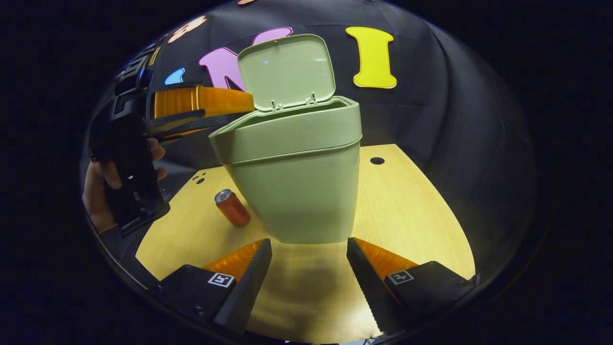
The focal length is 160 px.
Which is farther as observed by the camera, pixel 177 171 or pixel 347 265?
pixel 177 171

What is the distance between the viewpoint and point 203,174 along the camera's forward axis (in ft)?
2.423

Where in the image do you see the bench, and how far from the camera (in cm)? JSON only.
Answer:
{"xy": [412, 215], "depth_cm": 29.5}

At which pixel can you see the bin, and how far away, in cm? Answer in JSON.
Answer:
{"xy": [297, 191], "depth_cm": 20.2}

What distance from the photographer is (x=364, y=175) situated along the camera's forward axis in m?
0.457

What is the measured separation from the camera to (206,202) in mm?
513

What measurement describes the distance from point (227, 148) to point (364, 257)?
0.629 ft

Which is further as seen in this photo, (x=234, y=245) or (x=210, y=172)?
(x=210, y=172)

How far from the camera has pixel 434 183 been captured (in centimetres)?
55.6

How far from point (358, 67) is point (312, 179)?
441mm

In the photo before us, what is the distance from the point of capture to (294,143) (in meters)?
0.157

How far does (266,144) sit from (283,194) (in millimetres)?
83

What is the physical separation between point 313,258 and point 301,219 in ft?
0.373

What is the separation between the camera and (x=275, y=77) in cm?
24.9

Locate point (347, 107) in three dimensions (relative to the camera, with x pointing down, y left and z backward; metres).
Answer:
(-0.080, -0.041, -0.138)

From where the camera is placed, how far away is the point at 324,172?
0.180 metres

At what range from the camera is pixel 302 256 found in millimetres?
282

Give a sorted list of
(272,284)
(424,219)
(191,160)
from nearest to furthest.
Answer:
(272,284)
(424,219)
(191,160)

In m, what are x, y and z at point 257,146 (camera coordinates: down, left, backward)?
(-0.039, 0.055, -0.162)
